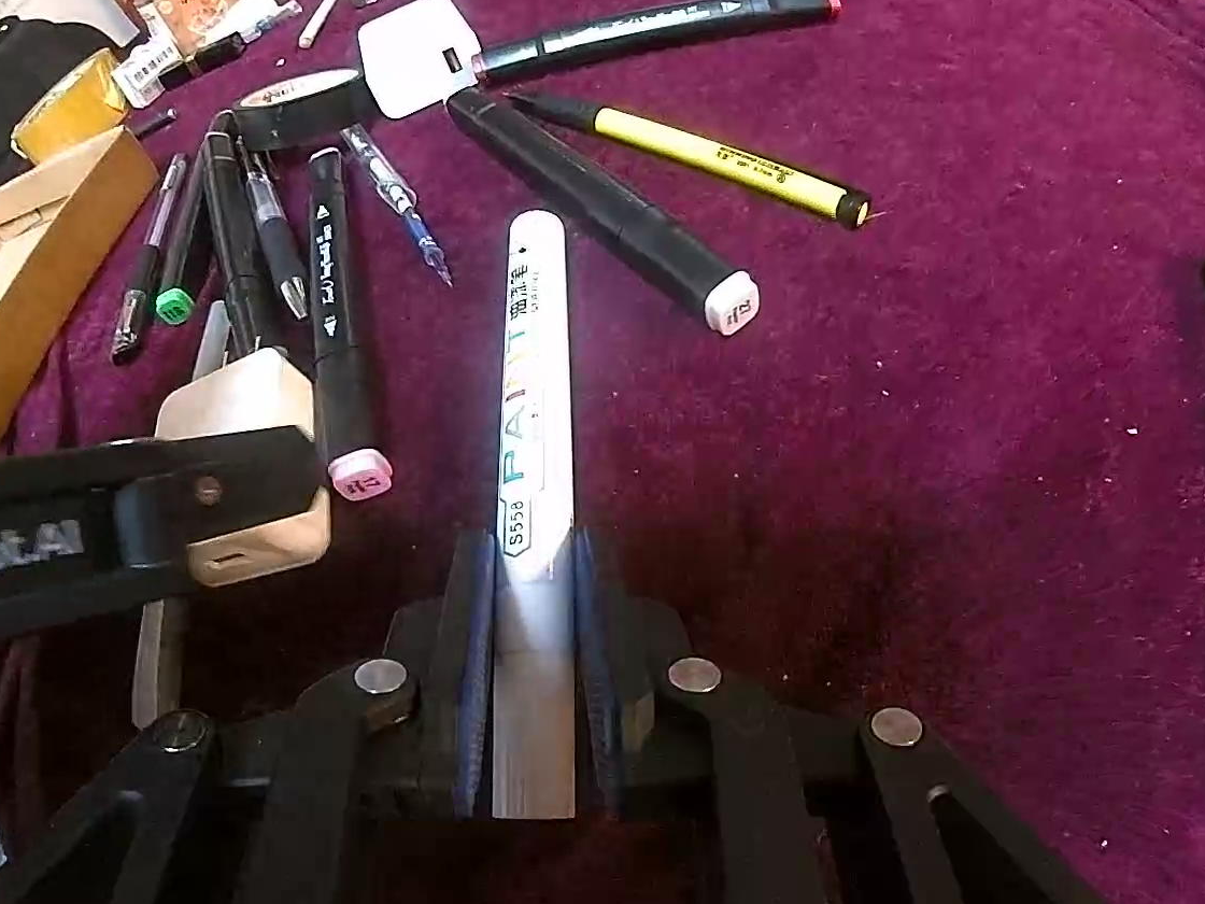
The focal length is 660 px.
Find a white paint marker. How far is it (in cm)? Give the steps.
Pixel: (536, 441)
Endpoints: (498, 514), (573, 514)
Span in pixels = 573 - 498 = 75 px
Real span ≈ 1.4 cm
Depth = focal length × real span / span in pixels = 660 × 1.4 / 75 = 12.3 cm
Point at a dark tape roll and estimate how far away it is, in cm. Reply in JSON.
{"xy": [297, 111], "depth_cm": 23.1}
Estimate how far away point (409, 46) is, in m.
0.238
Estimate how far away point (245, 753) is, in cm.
6.7
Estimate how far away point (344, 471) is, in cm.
14.5
